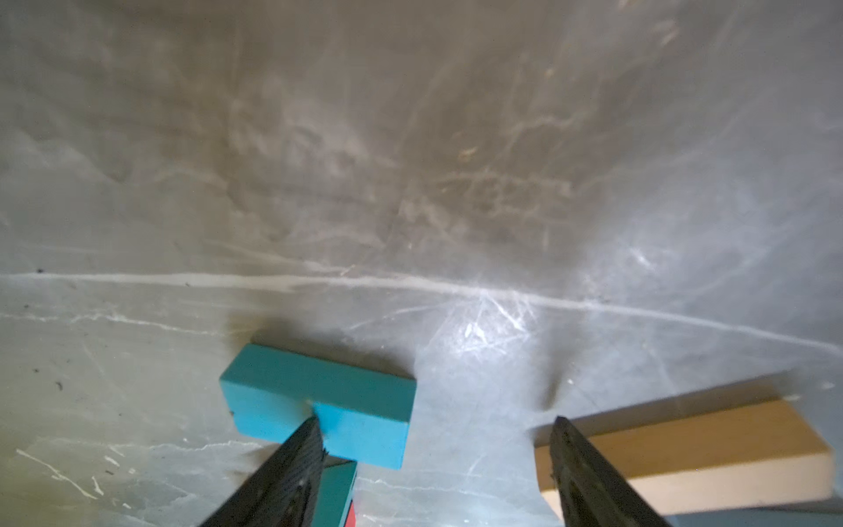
As the gripper's camera sees it, which way, up or down, to aim at the teal block at (279, 387)? -> up
what depth is the teal block at (279, 387) at
Measure in meters. -> 0.094
Is the teal block at (279, 387) positioned to the left or right of the gripper in this frame? -> left
